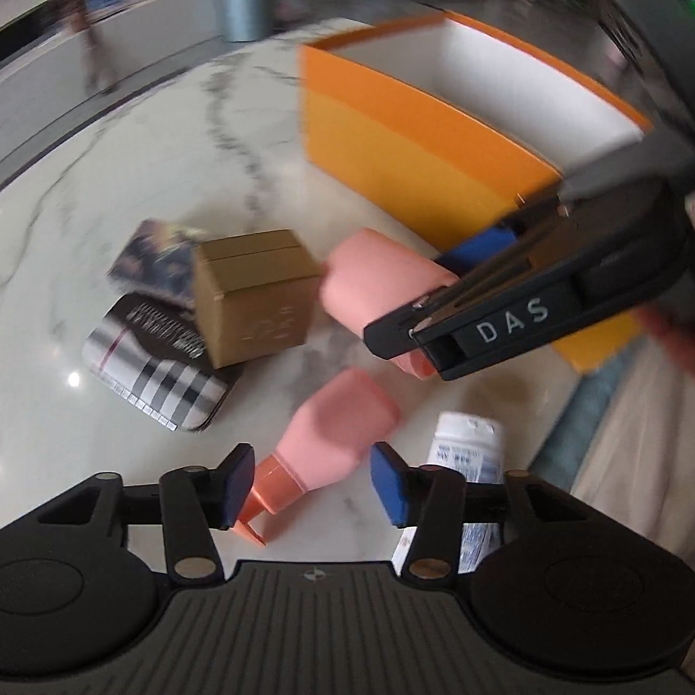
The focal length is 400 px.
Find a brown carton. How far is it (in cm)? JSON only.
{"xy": [254, 283], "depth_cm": 17.5}
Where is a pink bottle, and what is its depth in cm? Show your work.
Pixel: (372, 273)
Edges: (323, 305), (414, 252)
Size in the image = sqrt((414 - 323)^2 + (305 - 252)^2) = 105 px
Actual size ≈ 5.0 cm
Depth = focal length * actual size / size in the image = 400 * 5.0 / 105 = 19.0 cm
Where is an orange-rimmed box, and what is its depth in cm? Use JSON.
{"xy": [441, 116], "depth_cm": 18.4}
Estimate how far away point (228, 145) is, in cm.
34.4
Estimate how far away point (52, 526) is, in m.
0.063
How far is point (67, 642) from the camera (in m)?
0.038
